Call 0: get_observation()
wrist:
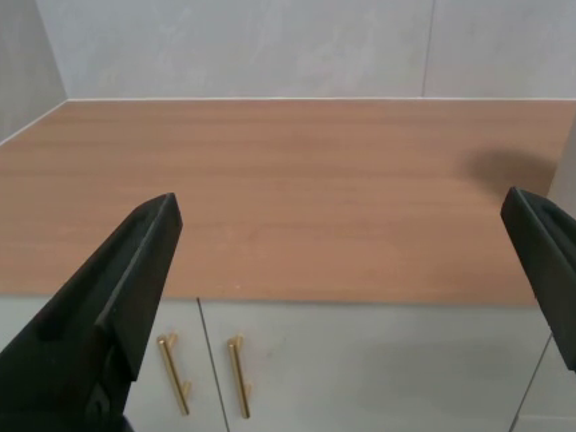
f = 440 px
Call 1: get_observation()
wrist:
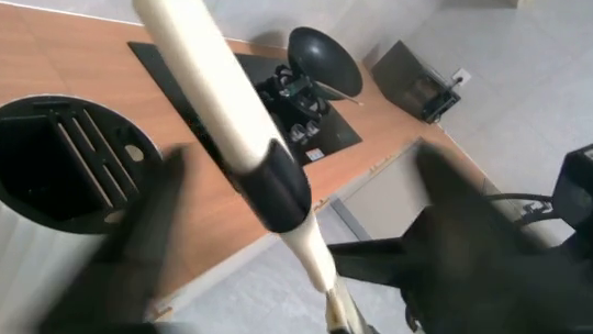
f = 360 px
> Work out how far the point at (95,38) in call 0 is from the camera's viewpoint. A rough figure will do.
0.94 metres
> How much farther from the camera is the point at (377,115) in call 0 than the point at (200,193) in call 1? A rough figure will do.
0.26 metres
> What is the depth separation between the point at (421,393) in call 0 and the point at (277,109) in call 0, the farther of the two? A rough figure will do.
0.36 metres
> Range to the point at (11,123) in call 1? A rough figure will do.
0.24 metres
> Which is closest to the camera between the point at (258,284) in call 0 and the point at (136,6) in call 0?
the point at (258,284) in call 0
